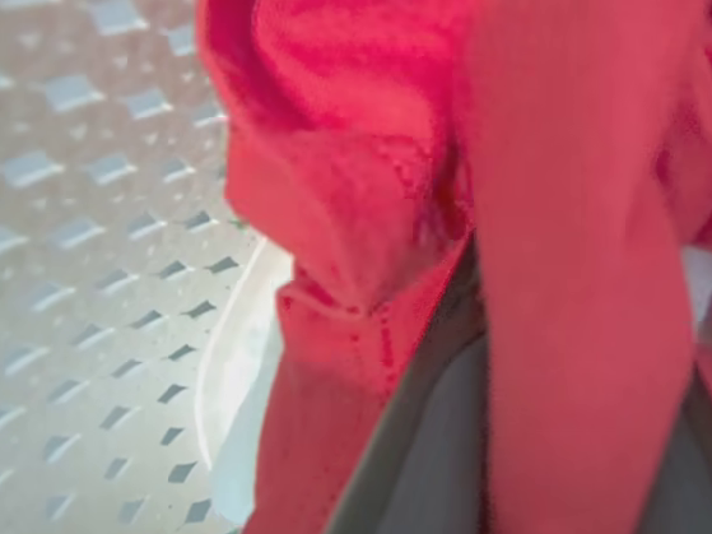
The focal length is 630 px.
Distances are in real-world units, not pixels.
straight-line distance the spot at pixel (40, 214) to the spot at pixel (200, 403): 0.076 m.
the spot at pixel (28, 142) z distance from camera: 0.090 m.
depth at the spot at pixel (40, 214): 0.099 m.
